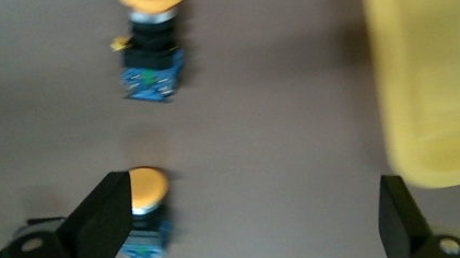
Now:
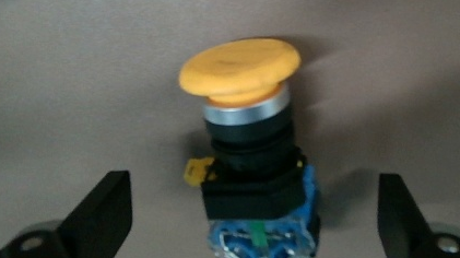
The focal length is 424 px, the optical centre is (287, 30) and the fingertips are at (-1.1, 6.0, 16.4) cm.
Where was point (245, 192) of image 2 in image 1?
[145, 55]
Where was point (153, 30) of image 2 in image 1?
out of view
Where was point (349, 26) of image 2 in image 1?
out of view
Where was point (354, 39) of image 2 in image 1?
out of view
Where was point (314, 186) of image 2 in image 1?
[180, 61]
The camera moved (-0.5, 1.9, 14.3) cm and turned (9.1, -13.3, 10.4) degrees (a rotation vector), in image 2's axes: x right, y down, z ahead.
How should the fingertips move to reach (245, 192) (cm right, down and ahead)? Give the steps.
In image 1: (145, 55)
Lens distortion: small
Without the rotation = (145, 55) rotated by (-9.1, 13.3, -10.4) degrees = (258, 137)
Disparity in y = 137 - 192 = -55 px
Pixels from centre = 137 - 30 = 107 px
Depth = (focal length * move down - pixels from centre * move ahead) / disparity = (424 * 1.9 - 107 * 14.3) / (-55) = (805.6 - 1530.1) / (-55) = -724.5 / (-55) = 13.2 cm
Right of the camera = (x - centre x) * depth / focal length = (245 - 287) * 13.2 / 424 = -1.3 cm
Down from the camera = (y - centre y) * depth / focal length = (192 - 30) * 13.2 / 424 = 5.0 cm
From the fingertips = (right, down, depth) - fingertips = (-1.3, 5.0, 13.2) - (-1.1, 6.0, 16.4) = (-0.2, -1.0, -3.2) cm
Between the fingers? maybe
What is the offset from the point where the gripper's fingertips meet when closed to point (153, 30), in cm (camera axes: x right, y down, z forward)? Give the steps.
In image 1: out of view, so can't triangulate
Estimated depth ≈ 15.9 cm
Right of the camera = (x - centre x) * depth / focal length = (153 - 287) * 15.9 / 424 = -5.0 cm
Down from the camera = (y - centre y) * depth / focal length = (30 - 30) * 15.9 / 424 = 0.0 cm
From the fingertips = (right, down, depth) - fingertips = (-5.0, 0.0, 15.9) - (-1.1, 6.0, 16.4) = (-3.9, -6.0, -0.5) cm
Between the fingers? no
